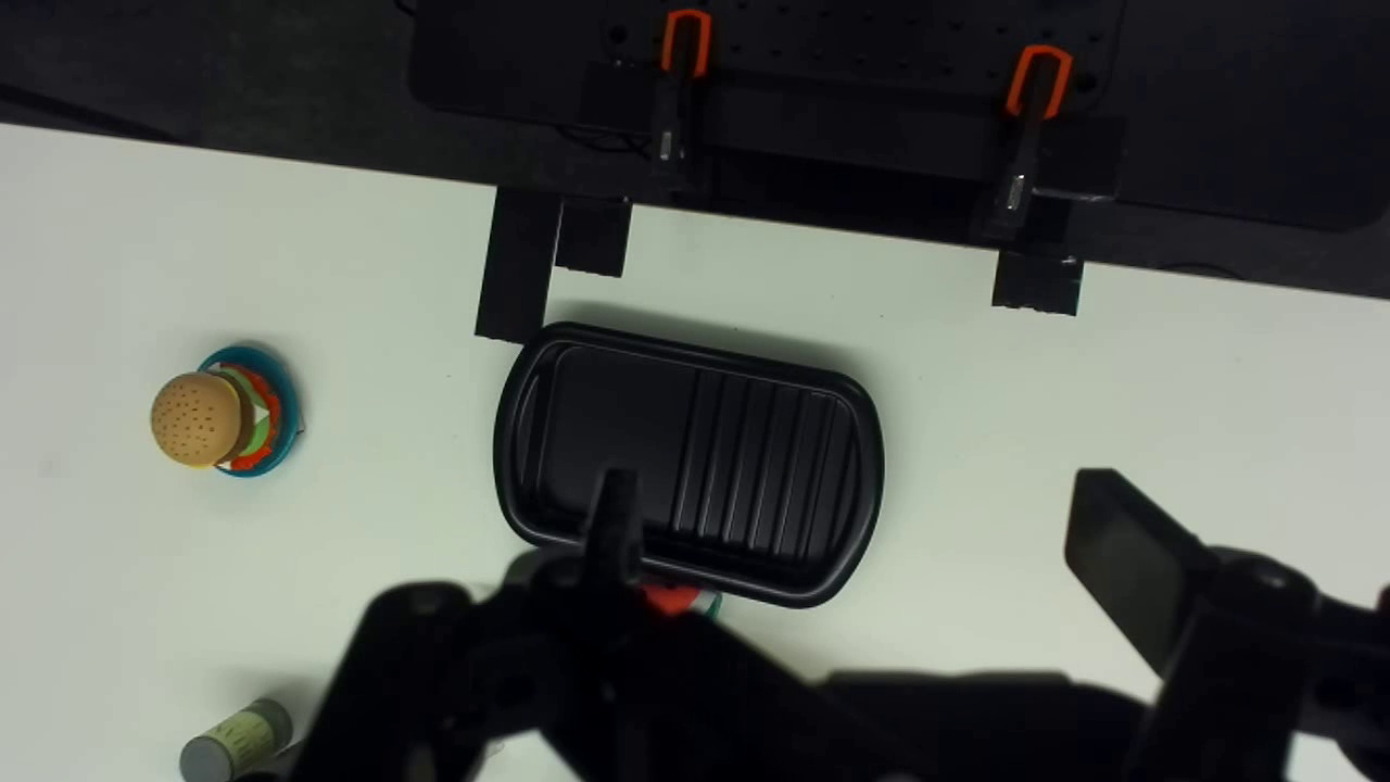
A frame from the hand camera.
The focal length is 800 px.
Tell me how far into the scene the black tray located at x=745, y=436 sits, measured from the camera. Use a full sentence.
The camera sees the black tray located at x=745, y=436 at a depth of 53.4 centimetres.
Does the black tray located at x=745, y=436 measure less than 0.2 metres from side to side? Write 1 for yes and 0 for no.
1
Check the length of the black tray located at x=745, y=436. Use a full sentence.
Tip to tip, the black tray located at x=745, y=436 measures about 25.7 centimetres.
